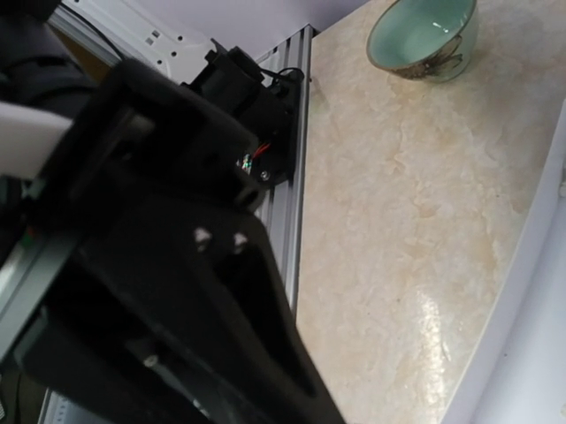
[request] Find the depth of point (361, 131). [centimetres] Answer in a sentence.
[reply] Measured from the camera, point (361, 131) is 48.7 centimetres away.
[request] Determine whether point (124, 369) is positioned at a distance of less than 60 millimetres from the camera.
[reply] No
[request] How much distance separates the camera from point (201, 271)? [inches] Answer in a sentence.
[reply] Along the camera's viewing axis, point (201, 271) is 3.9 inches out.
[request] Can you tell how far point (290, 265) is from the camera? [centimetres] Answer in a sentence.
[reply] Looking through the camera, point (290, 265) is about 45.9 centimetres away.
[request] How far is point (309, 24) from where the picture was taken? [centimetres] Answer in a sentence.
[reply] From the viewpoint of this photo, point (309, 24) is 70.9 centimetres away.
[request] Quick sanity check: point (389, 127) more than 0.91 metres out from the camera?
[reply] No
